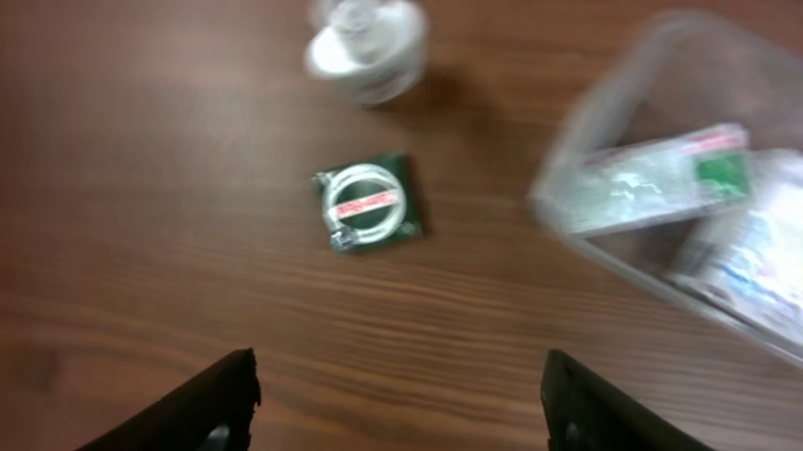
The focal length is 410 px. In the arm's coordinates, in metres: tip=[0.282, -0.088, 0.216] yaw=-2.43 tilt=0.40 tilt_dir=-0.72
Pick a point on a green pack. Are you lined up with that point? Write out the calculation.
Green pack: at (372, 218)
Going straight down, the gripper lands at: (419, 252)
Offset right in the image: about -0.033 m
Offset up in the image: about 0.027 m
Image right, in the arm's axes = (cos(yaw), sin(yaw)) = (cos(-2.43), sin(-2.43)) = (-0.757, -0.653)
Image up, in the arm's axes = (-sin(yaw), cos(yaw)) = (0.653, -0.757)
Move = offset right * image right + offset up * image up = -0.033 * (-0.757, -0.653) + 0.027 * (0.653, -0.757) = (0.043, 0.001) m
Goal = tip + move = (0.282, -0.088) + (0.043, 0.001) = (0.325, -0.087) m
Distance to move = sqrt(0.043^2 + 0.001^2) = 0.043 m
Lined up (within 0.02 m)? 0.043 >= 0.02, so no
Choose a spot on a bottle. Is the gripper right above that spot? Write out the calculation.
Bottle: at (366, 50)
Going straight down, the gripper lands at: (419, 252)
Offset right in the image: about -0.026 m
Offset up in the image: about 0.116 m
Image right, in the arm's axes = (cos(yaw), sin(yaw)) = (cos(-2.43), sin(-2.43)) = (-0.757, -0.653)
Image up, in the arm's axes = (-sin(yaw), cos(yaw)) = (0.653, -0.757)
Move = offset right * image right + offset up * image up = -0.026 * (-0.757, -0.653) + 0.116 * (0.653, -0.757) = (0.095, -0.071) m
Goal = tip + move = (0.282, -0.088) + (0.095, -0.071) = (0.377, -0.159) m
Distance to move = sqrt(0.095^2 + (-0.071)^2) = 0.119 m
Lined up (within 0.02 m)? 0.119 >= 0.02, so no
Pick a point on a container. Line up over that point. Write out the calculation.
Container: at (704, 75)
Going straight down, the gripper lands at: (419, 252)
Offset right in the image: about 0.209 m
Offset up in the image: about 0.134 m
Image right, in the arm's axes = (cos(yaw), sin(yaw)) = (cos(-2.43), sin(-2.43)) = (-0.757, -0.653)
Image up, in the arm's axes = (-sin(yaw), cos(yaw)) = (0.653, -0.757)
Move = offset right * image right + offset up * image up = 0.209 * (-0.757, -0.653) + 0.134 * (0.653, -0.757) = (-0.071, -0.238) m
Goal = tip + move = (0.282, -0.088) + (-0.071, -0.238) = (0.211, -0.326) m
Distance to move = sqrt((-0.071)^2 + (-0.238)^2) = 0.248 m
Already lined up (within 0.02 m)? 0.248 >= 0.02, so no
